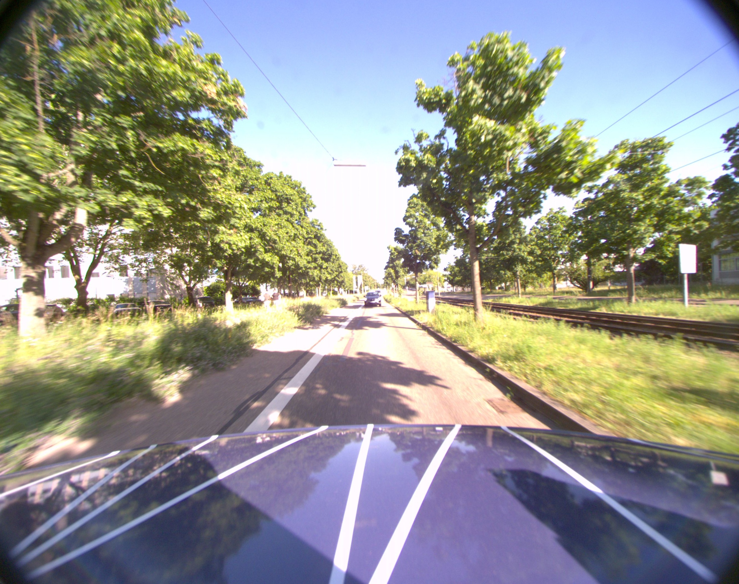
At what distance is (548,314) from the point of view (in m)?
15.4

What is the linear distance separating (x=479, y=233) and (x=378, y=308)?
16.9m

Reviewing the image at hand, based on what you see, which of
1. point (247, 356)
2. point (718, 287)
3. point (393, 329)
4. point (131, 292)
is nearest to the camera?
point (247, 356)

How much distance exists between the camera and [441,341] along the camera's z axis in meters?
7.91

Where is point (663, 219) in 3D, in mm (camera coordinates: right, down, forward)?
(15481, -3950, 13731)

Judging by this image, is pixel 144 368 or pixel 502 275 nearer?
pixel 144 368

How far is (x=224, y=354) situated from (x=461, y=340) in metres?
6.14

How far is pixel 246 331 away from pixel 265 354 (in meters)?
1.31

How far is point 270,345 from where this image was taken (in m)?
8.09

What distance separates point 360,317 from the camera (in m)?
16.9

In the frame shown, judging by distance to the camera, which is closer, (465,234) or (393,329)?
(465,234)

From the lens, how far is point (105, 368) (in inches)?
155

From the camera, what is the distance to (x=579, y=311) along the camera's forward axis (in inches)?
636

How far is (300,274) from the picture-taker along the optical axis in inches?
1383

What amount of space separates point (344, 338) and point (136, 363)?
617 centimetres

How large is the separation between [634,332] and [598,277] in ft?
108

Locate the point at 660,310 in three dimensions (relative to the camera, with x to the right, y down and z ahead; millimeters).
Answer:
(14158, 753, 12689)

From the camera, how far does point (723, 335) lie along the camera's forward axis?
28.5 feet

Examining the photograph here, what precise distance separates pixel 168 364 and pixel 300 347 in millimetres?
3651

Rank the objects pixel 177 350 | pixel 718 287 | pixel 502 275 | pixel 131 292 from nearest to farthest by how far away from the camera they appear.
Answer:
pixel 177 350 < pixel 718 287 < pixel 131 292 < pixel 502 275

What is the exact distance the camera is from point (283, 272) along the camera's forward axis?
97.9 ft

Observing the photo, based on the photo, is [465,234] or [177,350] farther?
[465,234]

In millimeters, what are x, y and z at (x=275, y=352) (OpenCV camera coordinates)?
(-2750, 1662, 7454)
